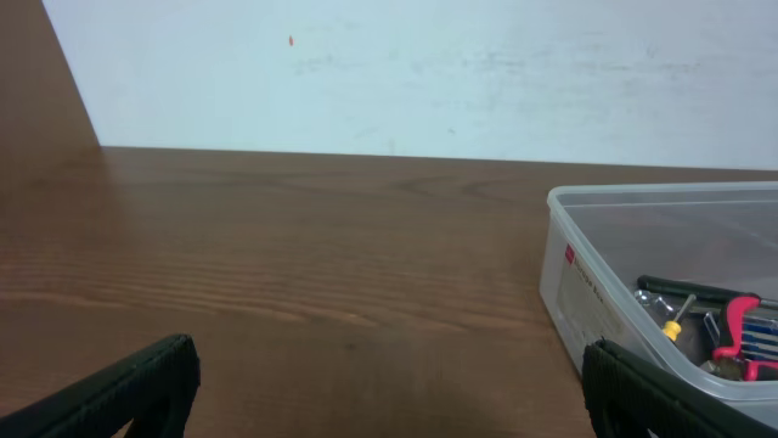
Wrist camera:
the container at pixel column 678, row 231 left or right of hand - right
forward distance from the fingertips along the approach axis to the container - 22.6 cm
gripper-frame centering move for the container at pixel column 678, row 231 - 24.6 cm to the right, then 8.4 cm down
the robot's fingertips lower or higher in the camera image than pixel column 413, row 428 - higher
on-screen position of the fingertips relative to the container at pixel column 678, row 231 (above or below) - below
